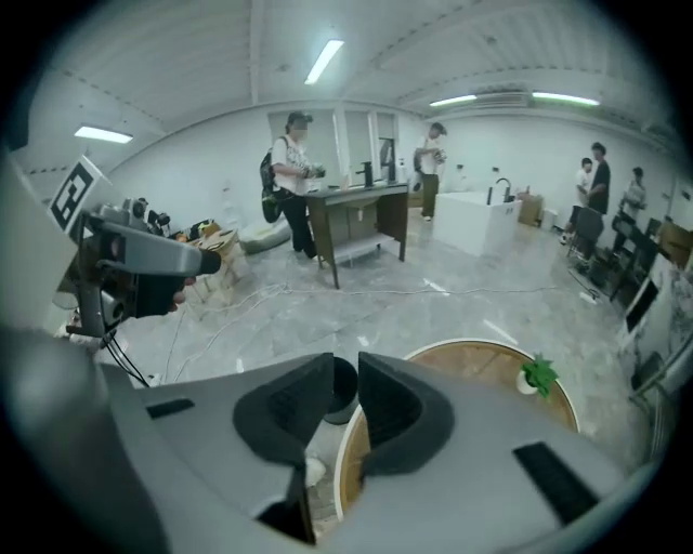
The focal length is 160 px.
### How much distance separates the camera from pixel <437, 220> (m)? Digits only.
1.83

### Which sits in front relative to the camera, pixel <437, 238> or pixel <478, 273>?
pixel <478, 273>

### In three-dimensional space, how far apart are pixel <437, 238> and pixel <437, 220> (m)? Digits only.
0.24

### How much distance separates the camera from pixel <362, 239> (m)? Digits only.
1.62

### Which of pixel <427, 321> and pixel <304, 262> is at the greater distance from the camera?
pixel <304, 262>

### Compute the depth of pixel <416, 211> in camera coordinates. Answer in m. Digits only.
3.16

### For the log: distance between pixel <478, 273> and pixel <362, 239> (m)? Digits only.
1.16

